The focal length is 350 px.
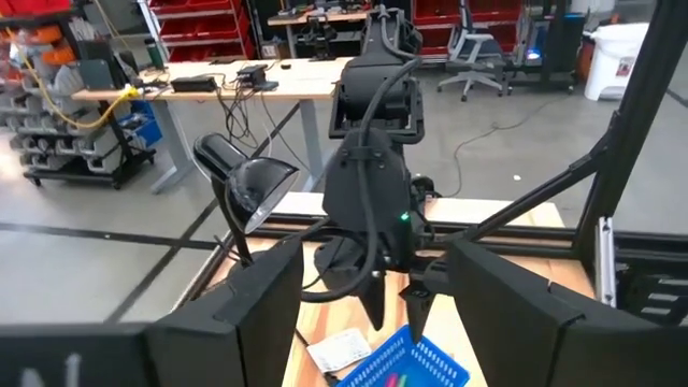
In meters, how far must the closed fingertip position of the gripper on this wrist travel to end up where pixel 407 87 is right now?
0.244

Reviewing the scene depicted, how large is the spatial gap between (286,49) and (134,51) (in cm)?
248.2

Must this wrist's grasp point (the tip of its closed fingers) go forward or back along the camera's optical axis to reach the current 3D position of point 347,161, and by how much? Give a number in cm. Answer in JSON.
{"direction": "forward", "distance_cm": 15.0}

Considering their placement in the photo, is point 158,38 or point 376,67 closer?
point 376,67

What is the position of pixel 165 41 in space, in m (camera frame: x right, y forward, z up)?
(-2.526, 4.791, 2.158)

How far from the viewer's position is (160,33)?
4.809 meters

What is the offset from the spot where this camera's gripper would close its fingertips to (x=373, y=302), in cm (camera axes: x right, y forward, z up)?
(2.0, 28.3, -10.0)

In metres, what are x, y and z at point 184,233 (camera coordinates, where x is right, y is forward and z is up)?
(-1.075, 2.293, -0.245)

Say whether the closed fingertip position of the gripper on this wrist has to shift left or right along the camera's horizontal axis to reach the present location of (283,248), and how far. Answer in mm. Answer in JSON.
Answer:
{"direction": "left", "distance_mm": 28}

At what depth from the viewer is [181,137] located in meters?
2.897

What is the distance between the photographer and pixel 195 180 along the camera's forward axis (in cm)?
287.0

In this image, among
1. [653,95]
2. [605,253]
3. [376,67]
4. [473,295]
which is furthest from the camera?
[605,253]

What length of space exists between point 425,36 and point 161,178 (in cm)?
337.0

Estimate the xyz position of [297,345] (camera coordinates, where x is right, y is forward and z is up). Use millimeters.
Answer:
(-83, 582, -250)

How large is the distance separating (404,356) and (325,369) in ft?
0.411

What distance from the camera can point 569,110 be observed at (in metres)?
3.301

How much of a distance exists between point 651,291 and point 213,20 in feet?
17.413

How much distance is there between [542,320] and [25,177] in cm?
424.4

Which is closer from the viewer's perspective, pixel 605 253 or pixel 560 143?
pixel 605 253

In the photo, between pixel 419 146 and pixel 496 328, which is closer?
pixel 496 328

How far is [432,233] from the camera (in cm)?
73.7

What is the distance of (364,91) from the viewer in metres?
0.314

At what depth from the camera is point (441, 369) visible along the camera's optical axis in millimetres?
497

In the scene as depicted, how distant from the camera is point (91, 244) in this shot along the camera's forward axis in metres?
2.282

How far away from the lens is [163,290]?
1889 mm

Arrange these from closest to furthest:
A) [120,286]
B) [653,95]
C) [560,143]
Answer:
[653,95] < [120,286] < [560,143]

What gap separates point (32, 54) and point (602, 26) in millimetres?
4889
